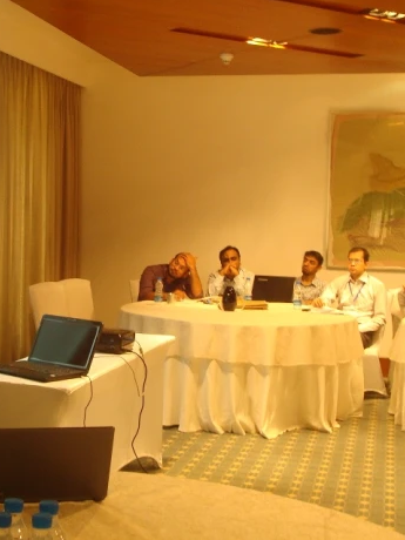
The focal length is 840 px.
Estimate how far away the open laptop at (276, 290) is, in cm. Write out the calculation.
Opposite edges: (252, 288), (293, 290)
Physical size ≈ 35.7 cm
Apparent size = √((293 - 252)² + (290 - 288)²) = 41 px
Distance = focal length × physical size / apparent size = 840 × 35.7 / 41 = 731.4 cm
